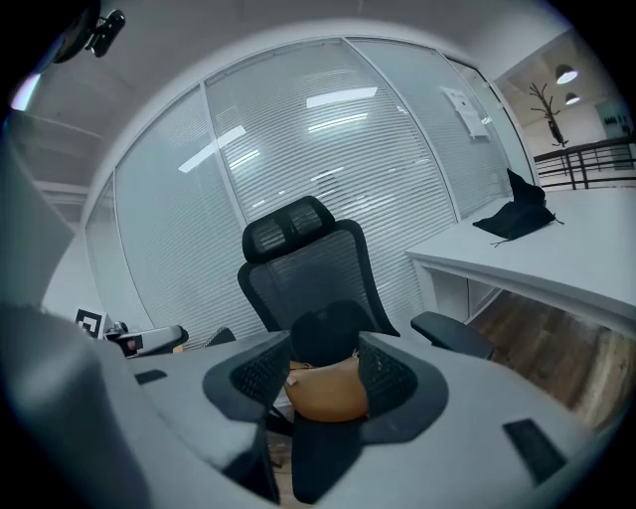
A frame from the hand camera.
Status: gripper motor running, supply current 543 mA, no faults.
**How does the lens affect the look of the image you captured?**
Fisheye distortion with dark corners

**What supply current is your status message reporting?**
The supply current is 543 mA.

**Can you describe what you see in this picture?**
An office with a black mesh chair holding a tan item, a white table with a black bag on it, and a glass partition with blinds behind them.

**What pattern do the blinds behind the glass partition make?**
Thin horizontal stripes

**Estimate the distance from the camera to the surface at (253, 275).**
58.3 cm.

